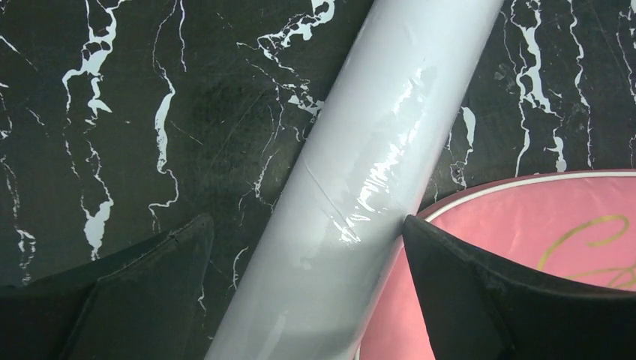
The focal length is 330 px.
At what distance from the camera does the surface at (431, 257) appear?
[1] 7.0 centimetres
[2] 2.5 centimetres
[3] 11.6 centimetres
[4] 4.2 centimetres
[3] 11.6 centimetres
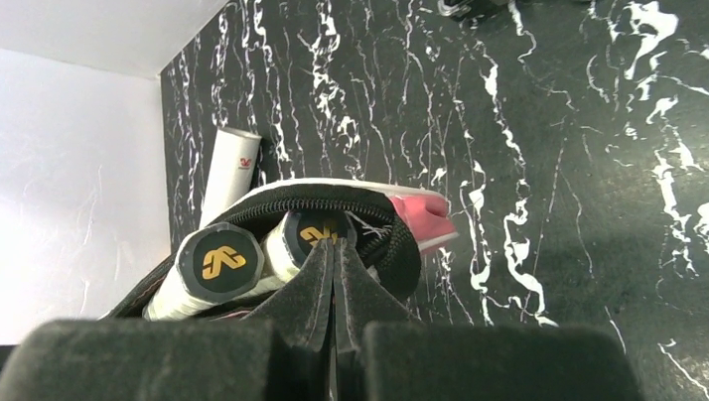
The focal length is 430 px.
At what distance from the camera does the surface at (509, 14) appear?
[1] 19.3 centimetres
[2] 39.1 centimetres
[2] 39.1 centimetres
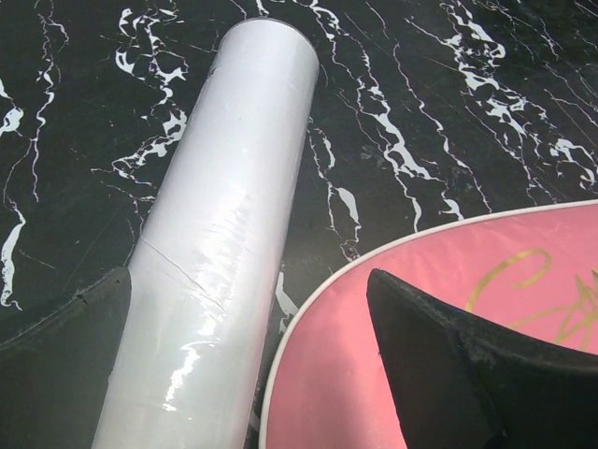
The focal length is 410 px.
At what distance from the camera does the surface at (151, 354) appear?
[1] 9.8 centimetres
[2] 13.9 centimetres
[2] 13.9 centimetres
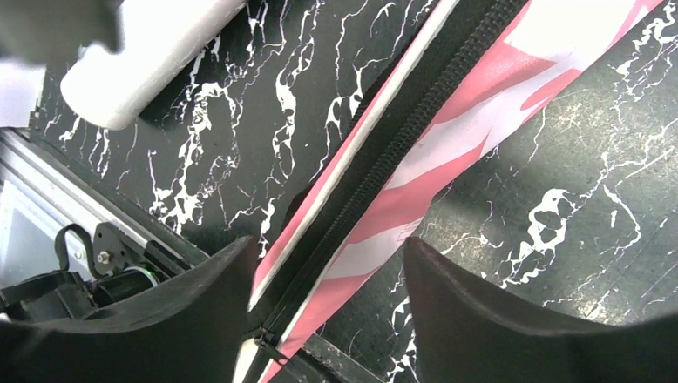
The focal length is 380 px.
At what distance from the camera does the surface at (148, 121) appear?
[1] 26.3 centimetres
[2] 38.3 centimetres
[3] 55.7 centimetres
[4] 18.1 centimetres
[2] 38.3 centimetres
